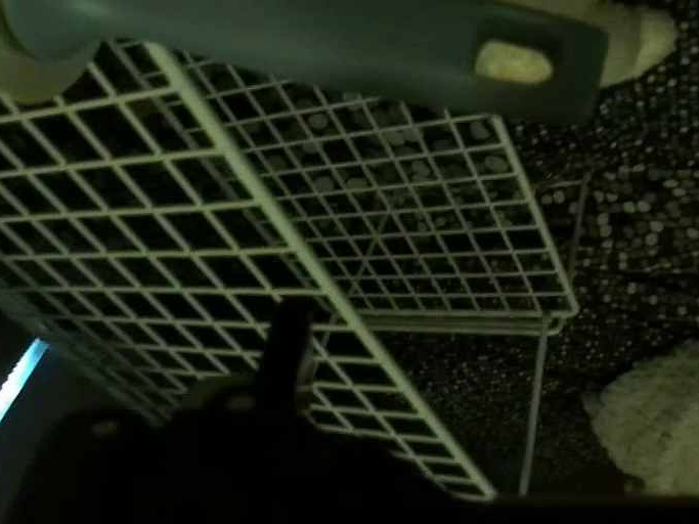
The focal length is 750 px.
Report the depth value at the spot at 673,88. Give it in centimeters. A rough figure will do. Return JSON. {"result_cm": 42}
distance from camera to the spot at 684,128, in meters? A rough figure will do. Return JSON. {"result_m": 0.44}
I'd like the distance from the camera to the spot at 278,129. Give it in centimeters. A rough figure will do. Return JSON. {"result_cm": 54}
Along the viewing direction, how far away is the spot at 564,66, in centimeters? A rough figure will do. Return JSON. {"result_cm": 15}
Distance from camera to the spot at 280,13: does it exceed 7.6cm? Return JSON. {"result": true}
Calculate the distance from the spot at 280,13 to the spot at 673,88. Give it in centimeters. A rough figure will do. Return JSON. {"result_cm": 33}
